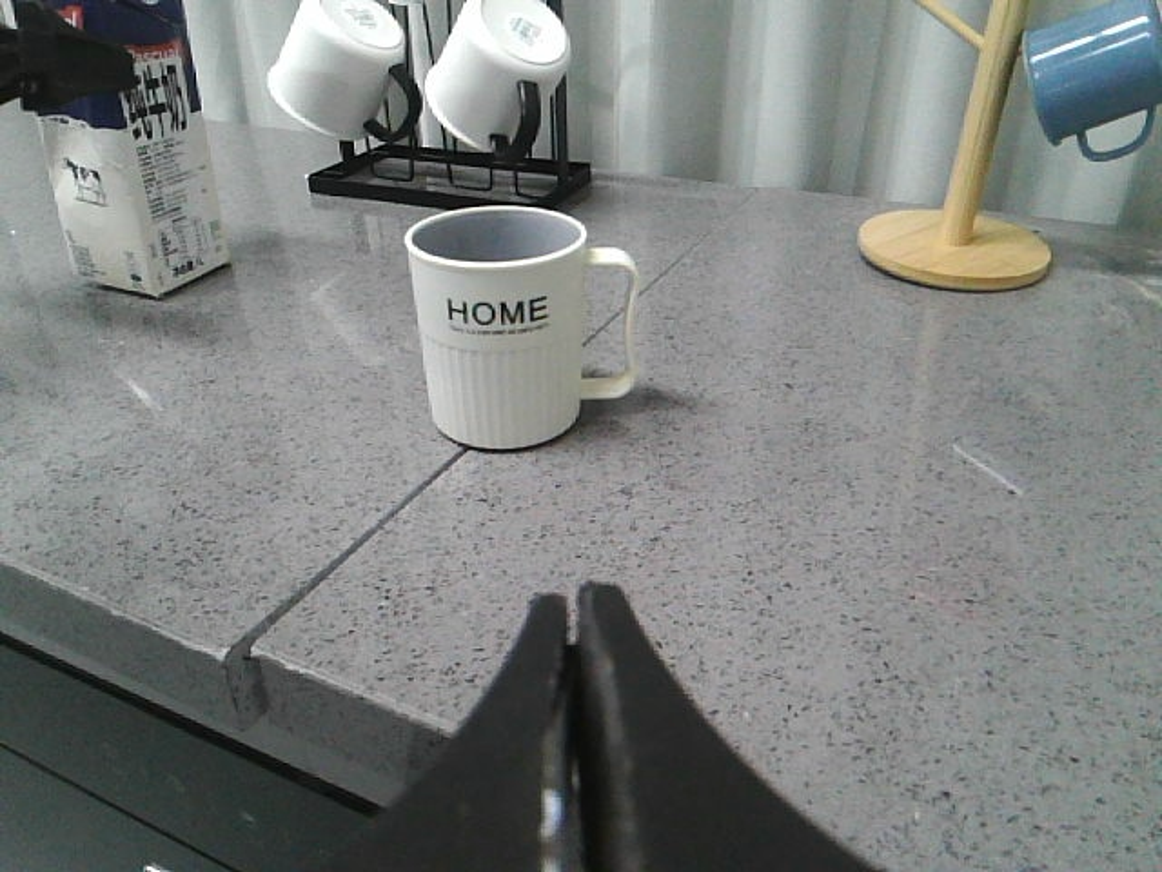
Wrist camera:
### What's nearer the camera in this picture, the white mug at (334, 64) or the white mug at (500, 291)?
the white mug at (500, 291)

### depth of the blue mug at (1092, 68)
51.3 cm

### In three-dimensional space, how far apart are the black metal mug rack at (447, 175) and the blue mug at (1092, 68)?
51.7 cm

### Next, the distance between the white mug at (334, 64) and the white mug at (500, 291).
41.0 cm

